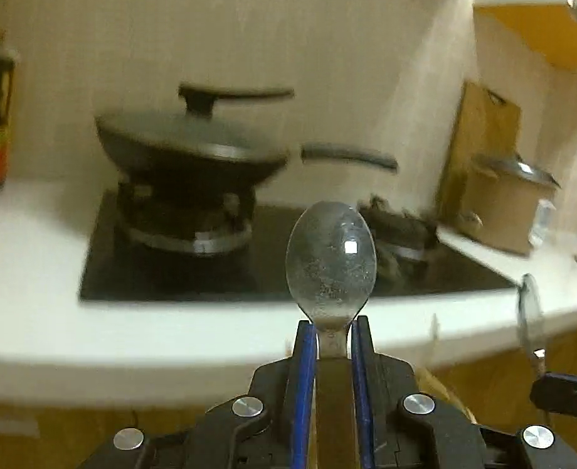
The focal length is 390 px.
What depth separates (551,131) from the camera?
47.11 inches

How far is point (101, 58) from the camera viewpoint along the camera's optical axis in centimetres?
68.1

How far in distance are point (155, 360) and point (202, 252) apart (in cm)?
23.6

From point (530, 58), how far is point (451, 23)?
0.432m

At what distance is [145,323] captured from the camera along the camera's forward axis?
1.140 feet

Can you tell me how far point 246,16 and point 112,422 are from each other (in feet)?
2.622

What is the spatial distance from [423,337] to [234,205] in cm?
37.5

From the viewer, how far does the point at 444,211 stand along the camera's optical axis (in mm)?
1115

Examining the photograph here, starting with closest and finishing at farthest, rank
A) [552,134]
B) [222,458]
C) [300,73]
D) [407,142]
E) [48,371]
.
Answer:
[222,458] → [48,371] → [300,73] → [407,142] → [552,134]

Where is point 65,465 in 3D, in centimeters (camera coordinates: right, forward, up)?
(-25.7, 31.9, -25.1)

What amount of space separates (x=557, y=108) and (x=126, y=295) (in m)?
1.537

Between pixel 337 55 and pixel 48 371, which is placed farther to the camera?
pixel 337 55

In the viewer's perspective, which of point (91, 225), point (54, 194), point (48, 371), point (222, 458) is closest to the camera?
point (222, 458)

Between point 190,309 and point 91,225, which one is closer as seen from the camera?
point 190,309

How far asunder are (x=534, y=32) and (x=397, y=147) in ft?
2.103

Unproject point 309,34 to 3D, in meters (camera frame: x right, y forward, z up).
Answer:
(0.039, 0.824, 0.470)

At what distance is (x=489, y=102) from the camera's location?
1074 mm

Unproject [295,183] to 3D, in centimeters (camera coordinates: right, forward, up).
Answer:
(1.6, 95.9, 12.7)

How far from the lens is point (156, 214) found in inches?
22.17

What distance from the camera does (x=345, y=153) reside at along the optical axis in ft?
2.085

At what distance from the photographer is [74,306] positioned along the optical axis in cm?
34.0

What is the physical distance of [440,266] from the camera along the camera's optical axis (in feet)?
2.226
